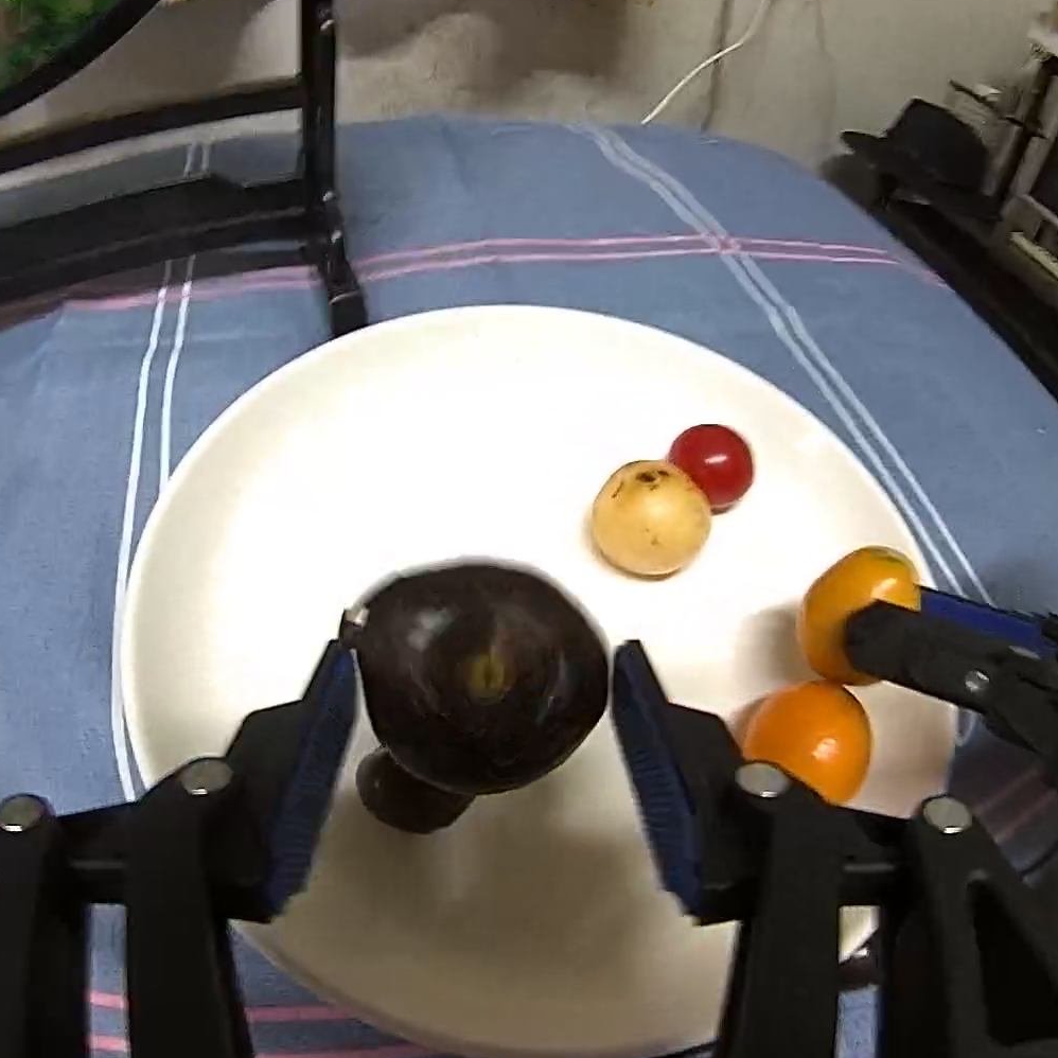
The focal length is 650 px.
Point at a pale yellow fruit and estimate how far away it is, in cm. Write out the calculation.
Location: (648, 510)
Endpoints: (618, 567), (682, 470)
Size in the image = √((682 - 618)² + (567 - 470)²) = 116 px
Real size ≈ 3.6 cm
Depth = focal length × real size / size in the image = 650 × 3.6 / 116 = 20.2 cm
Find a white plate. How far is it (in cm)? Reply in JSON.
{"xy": [518, 936], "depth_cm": 13.5}
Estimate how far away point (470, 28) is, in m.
0.774
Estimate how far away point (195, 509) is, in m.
0.185
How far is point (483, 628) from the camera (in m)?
0.106
